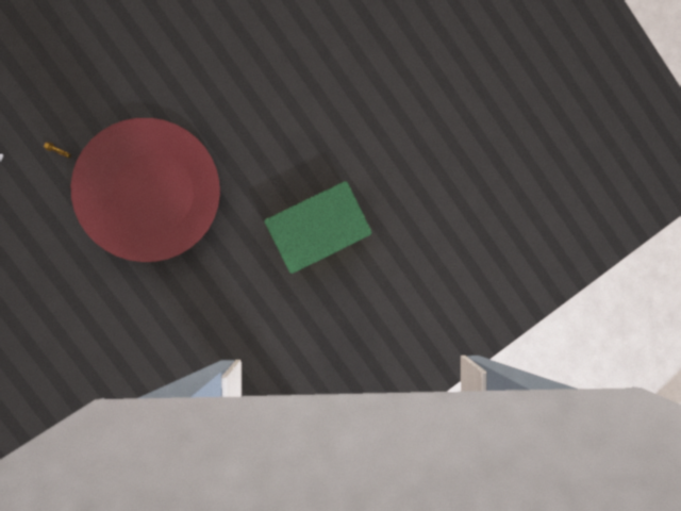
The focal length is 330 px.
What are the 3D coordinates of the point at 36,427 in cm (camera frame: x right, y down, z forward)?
(-38.6, 21.8, 42.0)

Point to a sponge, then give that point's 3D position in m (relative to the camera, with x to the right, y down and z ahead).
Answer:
(317, 227), at (-0.028, -0.034, 0.404)

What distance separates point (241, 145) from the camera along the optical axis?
17.10 inches

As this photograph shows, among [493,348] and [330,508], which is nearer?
[330,508]

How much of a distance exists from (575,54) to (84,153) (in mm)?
661

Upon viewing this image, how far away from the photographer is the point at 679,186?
47.2cm

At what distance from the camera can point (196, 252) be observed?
431 millimetres

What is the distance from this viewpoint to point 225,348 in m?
0.434

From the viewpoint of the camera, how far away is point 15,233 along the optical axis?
41.8cm

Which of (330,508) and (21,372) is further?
(21,372)

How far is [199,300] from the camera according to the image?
1.416ft

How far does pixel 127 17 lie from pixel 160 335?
1.353ft

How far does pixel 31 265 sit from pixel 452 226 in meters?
0.549

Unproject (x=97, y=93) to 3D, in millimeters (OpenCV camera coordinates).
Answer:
(-312, -208, 423)

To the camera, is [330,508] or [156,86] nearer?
[330,508]

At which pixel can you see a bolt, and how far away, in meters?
(53, 148), 0.413 meters

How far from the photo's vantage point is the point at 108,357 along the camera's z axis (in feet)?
1.393

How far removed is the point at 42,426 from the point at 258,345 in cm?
28.8

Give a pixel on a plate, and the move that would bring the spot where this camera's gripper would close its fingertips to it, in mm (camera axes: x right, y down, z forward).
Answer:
[145,190], offset (-255, -136, 281)

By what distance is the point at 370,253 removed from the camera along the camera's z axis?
0.445m
